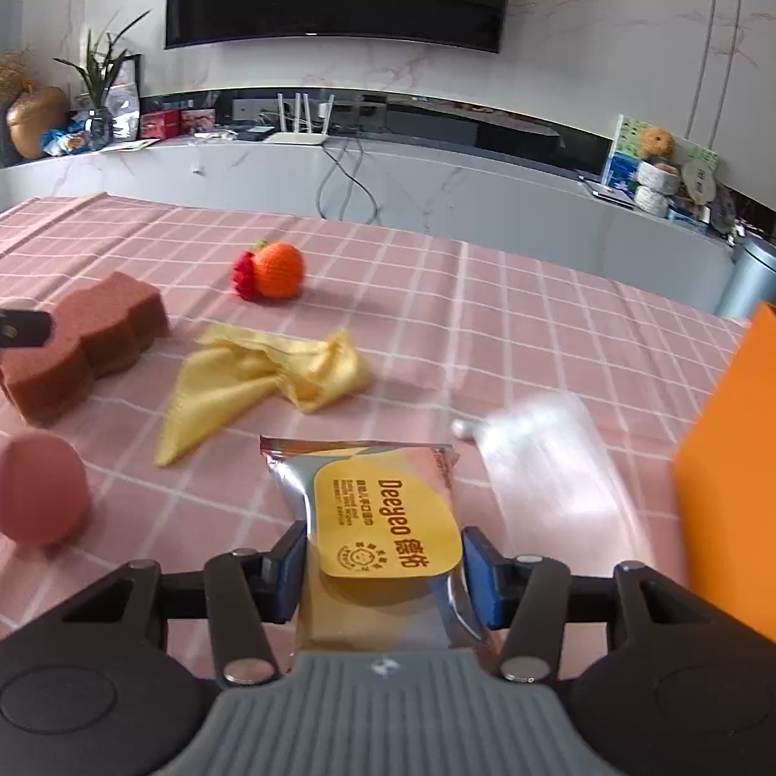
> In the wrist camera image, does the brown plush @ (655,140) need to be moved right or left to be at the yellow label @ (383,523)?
left
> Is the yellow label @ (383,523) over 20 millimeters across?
yes
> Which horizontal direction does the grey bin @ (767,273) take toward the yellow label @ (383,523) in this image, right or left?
left
